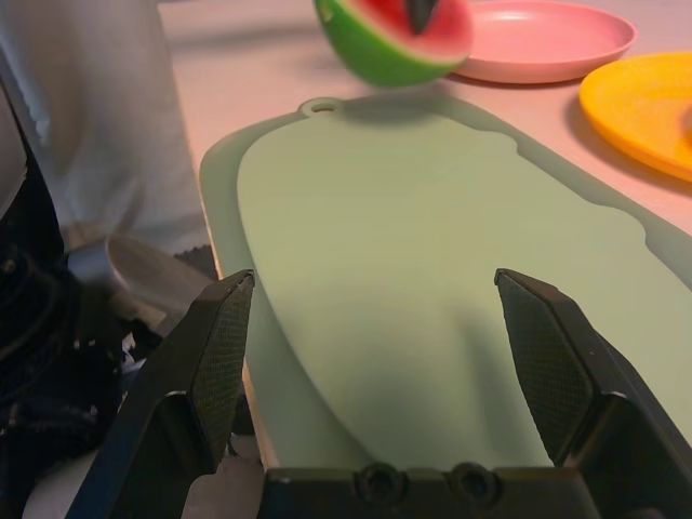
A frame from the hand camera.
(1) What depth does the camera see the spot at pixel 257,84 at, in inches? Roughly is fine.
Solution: 16 in
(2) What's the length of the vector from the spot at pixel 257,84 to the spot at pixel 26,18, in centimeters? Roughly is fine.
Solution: 79 cm
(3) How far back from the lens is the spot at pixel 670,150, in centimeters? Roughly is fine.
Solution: 26 cm
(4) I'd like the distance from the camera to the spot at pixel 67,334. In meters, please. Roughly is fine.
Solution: 0.35 m
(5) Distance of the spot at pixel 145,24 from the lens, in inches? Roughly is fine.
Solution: 35 in
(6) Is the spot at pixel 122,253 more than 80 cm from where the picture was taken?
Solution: no
